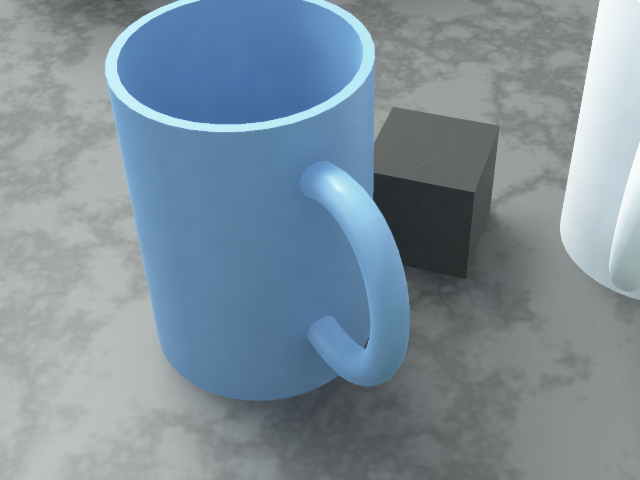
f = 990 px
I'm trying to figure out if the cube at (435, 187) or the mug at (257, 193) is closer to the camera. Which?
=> The mug is in front.
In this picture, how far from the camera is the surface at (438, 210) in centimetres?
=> The surface at (438, 210) sits about 32cm away.
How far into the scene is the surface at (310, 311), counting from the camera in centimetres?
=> Roughly 28cm from the viewpoint.
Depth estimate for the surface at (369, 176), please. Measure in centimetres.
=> I'd say 27cm.
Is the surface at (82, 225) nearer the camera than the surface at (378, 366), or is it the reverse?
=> The surface at (378, 366) is closer.
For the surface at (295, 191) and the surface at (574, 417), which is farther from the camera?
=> My answer is the surface at (574, 417).
